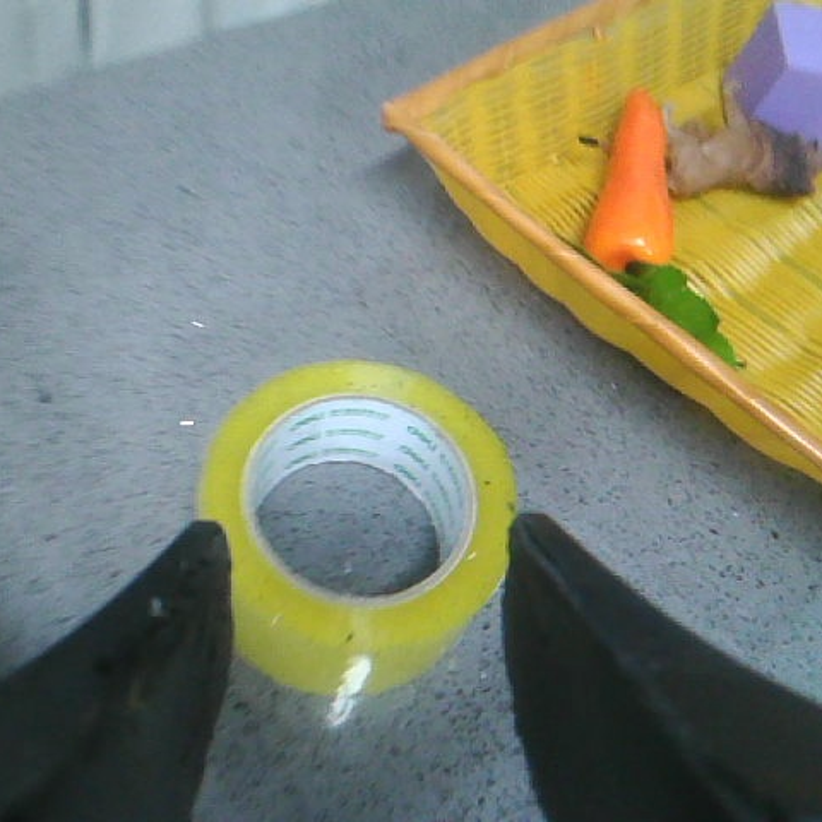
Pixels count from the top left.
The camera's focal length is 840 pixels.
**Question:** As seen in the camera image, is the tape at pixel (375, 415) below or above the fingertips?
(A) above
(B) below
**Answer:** A

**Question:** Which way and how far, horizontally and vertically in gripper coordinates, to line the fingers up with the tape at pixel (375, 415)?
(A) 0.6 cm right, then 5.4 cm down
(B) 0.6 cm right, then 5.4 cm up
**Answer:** A

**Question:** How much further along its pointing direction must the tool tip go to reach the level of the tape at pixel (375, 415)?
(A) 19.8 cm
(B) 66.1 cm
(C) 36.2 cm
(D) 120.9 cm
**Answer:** A

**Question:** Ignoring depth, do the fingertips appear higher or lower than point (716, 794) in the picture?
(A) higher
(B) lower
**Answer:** A

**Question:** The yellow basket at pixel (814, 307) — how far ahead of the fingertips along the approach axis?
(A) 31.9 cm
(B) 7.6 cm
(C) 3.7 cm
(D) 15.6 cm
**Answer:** A

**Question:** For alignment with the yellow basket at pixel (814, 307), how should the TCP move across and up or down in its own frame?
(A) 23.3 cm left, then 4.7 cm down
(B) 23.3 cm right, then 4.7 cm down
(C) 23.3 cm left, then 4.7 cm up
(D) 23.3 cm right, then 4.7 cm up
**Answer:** B

